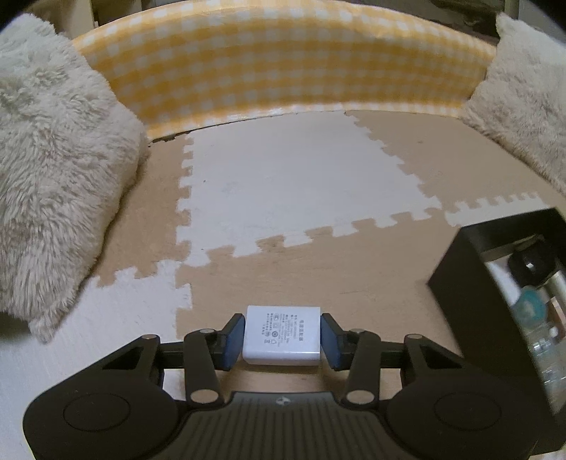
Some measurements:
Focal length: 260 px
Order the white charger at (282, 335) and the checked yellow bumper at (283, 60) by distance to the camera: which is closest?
The white charger.

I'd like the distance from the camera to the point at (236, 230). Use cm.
25 centimetres.

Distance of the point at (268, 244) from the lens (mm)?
240 millimetres.

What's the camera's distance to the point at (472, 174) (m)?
0.31 metres.

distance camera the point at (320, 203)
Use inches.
11 inches.

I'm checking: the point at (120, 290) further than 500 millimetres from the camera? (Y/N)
N.

